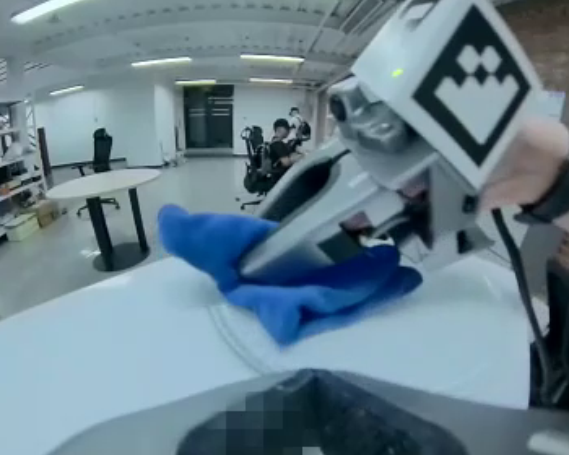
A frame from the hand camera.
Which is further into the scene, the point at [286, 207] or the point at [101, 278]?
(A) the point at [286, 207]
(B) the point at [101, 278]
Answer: (B) the point at [101, 278]
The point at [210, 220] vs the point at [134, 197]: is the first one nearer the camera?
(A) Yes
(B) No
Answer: (A) Yes
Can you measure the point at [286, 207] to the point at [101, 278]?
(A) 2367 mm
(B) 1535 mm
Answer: (A) 2367 mm
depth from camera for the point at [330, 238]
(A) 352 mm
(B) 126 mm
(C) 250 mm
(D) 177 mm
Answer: (B) 126 mm
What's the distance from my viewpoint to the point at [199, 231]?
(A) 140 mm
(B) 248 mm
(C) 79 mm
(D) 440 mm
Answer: (A) 140 mm
